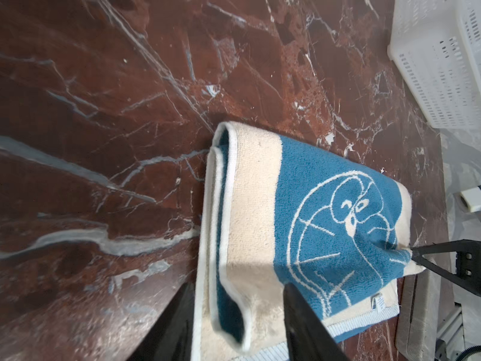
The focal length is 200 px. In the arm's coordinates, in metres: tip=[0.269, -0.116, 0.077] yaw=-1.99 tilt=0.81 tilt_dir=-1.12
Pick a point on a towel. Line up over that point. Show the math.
Towel: pixel (307, 218)
Going straight down, the gripper lands at: (184, 263)
Gap right in the image ≈ 0.111 m
Gap up in the image ≈ 0.028 m
Image right, in the arm's axes = (cos(yaw), sin(yaw)) = (cos(-1.99), sin(-1.99)) = (-0.407, -0.913)
Image up, in the arm's axes = (-sin(yaw), cos(yaw)) = (0.913, -0.407)
Move = gap right * image right + gap up * image up = 0.111 * (-0.407, -0.913) + 0.028 * (0.913, -0.407) = (-0.020, -0.113) m
Target = tip + move = (0.269, -0.116) + (-0.020, -0.113) = (0.249, -0.229) m
Length of the move = sqrt((-0.020)^2 + (-0.113)^2) = 0.115 m
Already lined up (within 0.02 m)? 0.115 >= 0.02, so no
